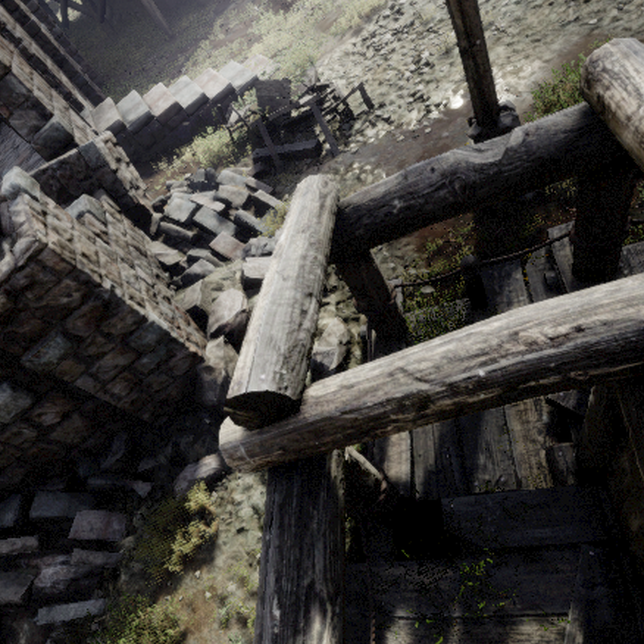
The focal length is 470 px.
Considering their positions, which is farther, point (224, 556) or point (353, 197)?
point (224, 556)

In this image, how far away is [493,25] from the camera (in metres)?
9.89

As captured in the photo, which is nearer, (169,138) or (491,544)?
(491,544)

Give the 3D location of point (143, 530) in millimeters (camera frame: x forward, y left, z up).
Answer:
(5965, 2354, -2767)

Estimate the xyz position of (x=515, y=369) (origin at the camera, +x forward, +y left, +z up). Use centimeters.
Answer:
(200, -83, -22)

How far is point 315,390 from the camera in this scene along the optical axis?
8.45 feet

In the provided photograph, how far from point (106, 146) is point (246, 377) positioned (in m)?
8.90

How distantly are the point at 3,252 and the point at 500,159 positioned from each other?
5.12 m

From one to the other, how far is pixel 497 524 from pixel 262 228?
694 cm

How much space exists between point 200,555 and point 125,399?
227 centimetres

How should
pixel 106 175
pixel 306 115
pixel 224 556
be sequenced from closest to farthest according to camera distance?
pixel 224 556 → pixel 106 175 → pixel 306 115

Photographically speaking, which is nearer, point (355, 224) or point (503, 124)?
point (355, 224)

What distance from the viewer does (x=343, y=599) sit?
2.66 m

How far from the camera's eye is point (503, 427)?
4.91 meters

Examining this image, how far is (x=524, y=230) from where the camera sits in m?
6.62

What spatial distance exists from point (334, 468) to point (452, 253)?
480 cm

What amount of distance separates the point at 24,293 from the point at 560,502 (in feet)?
18.6

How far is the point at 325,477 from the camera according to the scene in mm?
2926

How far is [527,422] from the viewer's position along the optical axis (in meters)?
4.84

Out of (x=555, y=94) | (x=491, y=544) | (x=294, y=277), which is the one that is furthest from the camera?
(x=555, y=94)

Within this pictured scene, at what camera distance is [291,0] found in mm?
18333

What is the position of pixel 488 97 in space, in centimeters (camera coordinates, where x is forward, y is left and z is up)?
(601, -203, 267)

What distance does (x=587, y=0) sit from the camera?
349 inches
